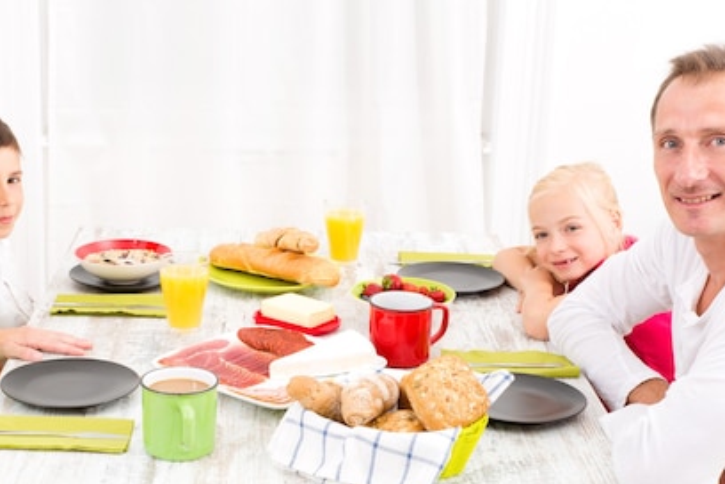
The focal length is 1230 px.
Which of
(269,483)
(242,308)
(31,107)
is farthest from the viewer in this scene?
(31,107)

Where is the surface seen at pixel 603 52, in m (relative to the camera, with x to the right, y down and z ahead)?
(0.67, -0.53, 3.49)

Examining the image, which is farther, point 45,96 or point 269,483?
point 45,96

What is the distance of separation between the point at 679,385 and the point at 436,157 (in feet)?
6.57

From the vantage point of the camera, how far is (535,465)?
1.55m

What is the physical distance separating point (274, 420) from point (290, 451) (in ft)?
0.56

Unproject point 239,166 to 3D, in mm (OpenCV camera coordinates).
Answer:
(-346, -212, 3440)

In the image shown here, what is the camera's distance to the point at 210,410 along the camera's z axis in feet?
4.98

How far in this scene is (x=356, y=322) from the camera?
211 cm

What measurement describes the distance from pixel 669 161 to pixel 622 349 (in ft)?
1.19

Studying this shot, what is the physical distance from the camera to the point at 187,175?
3.42m

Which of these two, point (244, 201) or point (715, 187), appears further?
point (244, 201)

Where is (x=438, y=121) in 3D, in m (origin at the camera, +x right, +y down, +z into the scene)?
(0.21, -0.33, 3.45)

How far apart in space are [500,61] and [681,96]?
1.80 meters

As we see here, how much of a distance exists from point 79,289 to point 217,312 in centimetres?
29

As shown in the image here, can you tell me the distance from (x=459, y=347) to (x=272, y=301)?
0.33m

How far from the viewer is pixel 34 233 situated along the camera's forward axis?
338 cm

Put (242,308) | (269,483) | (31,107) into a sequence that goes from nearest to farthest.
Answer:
(269,483) → (242,308) → (31,107)

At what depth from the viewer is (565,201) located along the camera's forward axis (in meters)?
2.29

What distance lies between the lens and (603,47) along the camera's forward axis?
3.49 meters

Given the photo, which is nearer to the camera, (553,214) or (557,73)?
(553,214)

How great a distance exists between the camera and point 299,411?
4.92 ft

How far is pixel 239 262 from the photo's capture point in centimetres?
231
